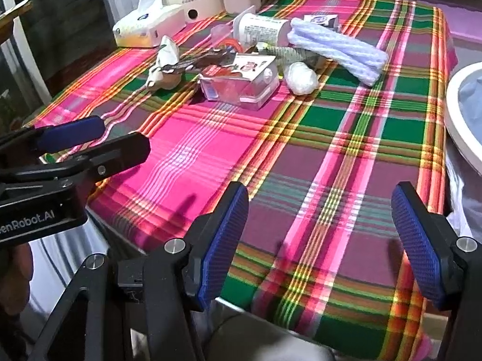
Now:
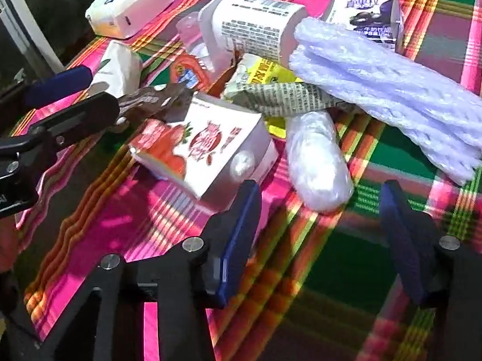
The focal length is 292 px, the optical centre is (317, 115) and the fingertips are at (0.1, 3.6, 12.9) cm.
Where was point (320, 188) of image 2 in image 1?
[303, 83]
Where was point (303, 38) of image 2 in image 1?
[294, 25]
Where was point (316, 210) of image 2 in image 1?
[302, 95]
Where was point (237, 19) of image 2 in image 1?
[253, 25]
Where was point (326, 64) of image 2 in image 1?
[304, 36]
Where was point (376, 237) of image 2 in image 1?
[331, 106]
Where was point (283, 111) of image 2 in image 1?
[282, 61]
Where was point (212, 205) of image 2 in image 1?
[252, 93]
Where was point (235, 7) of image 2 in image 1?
[252, 19]
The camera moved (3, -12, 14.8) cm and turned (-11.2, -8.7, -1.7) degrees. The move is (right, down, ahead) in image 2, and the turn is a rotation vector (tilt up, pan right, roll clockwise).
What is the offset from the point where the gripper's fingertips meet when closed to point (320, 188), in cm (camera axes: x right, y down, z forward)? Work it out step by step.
Match in image 1: (303, 83)
Lens distortion: small
Corrected for the turn = (303, 83) rotated by (11.2, 8.7, 1.7) degrees = (350, 23)
Shift in y = 23 - 188 = -165 px
Pixels from centre = 23 - 115 = -92 px
Depth = (focal length * move down - pixels from centre * move ahead) / shift = (292 * (-12) - (-92) * 14.8) / (-165) = (-3504 - (-1361.6)) / (-165) = -2142.4 / (-165) = 13.0 cm
Right of the camera = (x - centre x) * depth / focal length = (320 - 317) * 13.0 / 292 = 0.1 cm
Down from the camera = (y - centre y) * depth / focal length = (188 - 115) * 13.0 / 292 = 3.2 cm
Offset = (right, down, depth) - fingertips = (0.1, 3.2, 13.0) - (0.1, 3.6, 12.9) = (0.0, -0.4, 0.1) cm
If I closed now, would that point be between the fingertips? yes
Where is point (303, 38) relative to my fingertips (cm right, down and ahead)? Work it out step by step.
Match in image 1: (294, 25)
Lens distortion: too large to triangulate
Depth by eye ≈ 13.2 cm
Right of the camera = (x - centre x) * depth / focal length = (303 - 317) * 13.2 / 292 = -0.6 cm
Down from the camera = (y - centre y) * depth / focal length = (38 - 115) * 13.2 / 292 = -3.5 cm
Offset = (right, down, depth) - fingertips = (-0.6, -3.5, 13.2) - (0.1, 3.6, 12.9) = (-0.7, -7.1, 0.3) cm
If I closed now, would that point be between the fingertips? no
